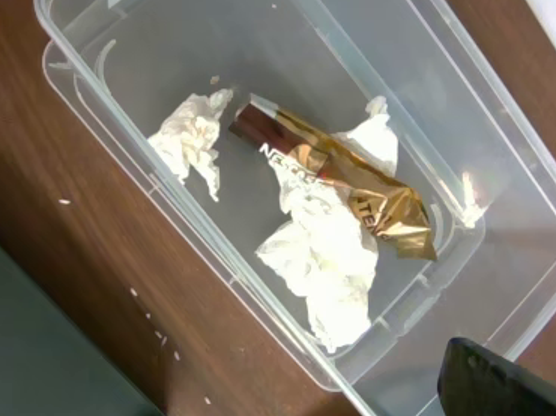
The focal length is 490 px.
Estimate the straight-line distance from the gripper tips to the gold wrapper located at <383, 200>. ~26.3 cm
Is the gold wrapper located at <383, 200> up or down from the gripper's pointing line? down
